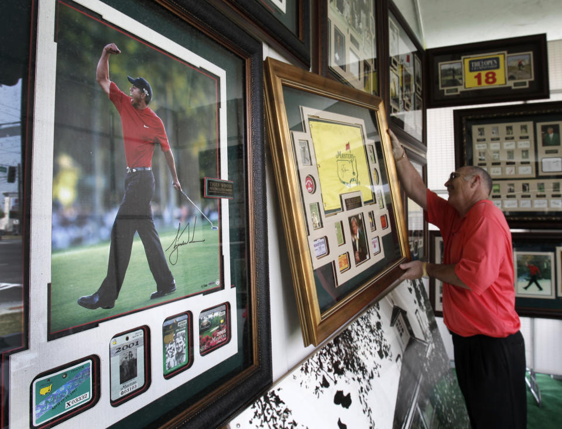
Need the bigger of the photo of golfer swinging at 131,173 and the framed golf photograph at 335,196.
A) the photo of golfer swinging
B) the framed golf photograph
B) the framed golf photograph

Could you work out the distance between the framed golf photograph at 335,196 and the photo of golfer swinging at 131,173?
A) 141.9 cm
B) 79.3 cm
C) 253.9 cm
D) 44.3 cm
B) 79.3 cm

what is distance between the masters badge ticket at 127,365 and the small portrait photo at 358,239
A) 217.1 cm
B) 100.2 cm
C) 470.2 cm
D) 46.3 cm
B) 100.2 cm

